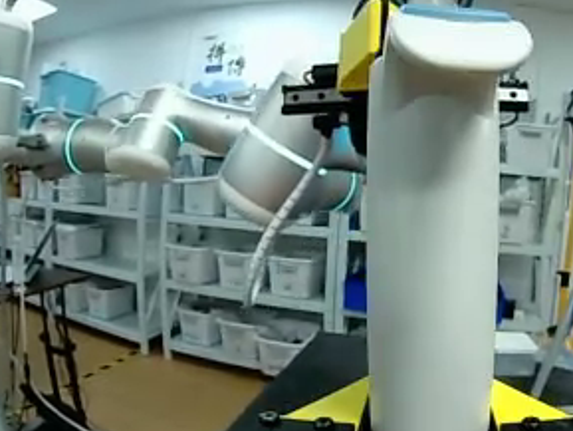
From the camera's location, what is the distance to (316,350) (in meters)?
0.964

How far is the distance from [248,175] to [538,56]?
274.2cm

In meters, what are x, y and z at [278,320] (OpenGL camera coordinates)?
(-0.070, -0.651, -2.598)

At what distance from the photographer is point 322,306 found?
7.521ft

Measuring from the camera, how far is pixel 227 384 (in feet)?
7.736

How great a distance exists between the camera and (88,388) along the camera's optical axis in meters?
2.140

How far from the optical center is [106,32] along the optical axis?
3649mm

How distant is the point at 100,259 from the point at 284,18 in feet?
7.656

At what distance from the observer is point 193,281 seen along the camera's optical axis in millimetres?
2597

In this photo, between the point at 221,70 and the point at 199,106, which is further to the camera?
the point at 221,70

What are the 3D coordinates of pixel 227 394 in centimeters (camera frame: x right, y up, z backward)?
(-39.6, -98.5, -223.5)

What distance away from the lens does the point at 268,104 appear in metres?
0.418

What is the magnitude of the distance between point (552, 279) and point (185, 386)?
2.167 m

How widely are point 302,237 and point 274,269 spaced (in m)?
0.394

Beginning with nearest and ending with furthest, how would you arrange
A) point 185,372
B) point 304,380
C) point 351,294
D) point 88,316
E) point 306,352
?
point 304,380 → point 306,352 → point 351,294 → point 185,372 → point 88,316

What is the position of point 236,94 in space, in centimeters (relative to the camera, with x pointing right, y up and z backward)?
(-33.6, 72.6, -250.4)

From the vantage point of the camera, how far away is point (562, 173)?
5.853ft

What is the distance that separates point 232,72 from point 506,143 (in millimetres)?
2078

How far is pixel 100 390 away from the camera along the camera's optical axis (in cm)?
213.2

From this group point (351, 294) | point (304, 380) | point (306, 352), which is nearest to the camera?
point (304, 380)

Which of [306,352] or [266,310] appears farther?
[266,310]

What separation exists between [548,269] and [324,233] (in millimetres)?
1391
